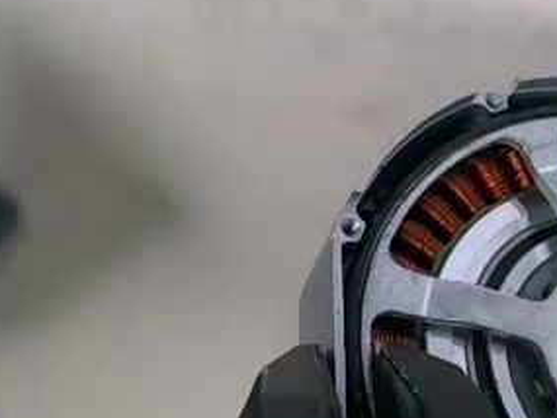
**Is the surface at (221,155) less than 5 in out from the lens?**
No

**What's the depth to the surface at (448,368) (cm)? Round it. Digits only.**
8

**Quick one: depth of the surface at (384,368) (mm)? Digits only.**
85

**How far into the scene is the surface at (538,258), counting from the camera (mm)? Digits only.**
108

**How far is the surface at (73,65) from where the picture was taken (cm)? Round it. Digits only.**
19

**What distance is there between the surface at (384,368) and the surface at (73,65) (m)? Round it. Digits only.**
0.13

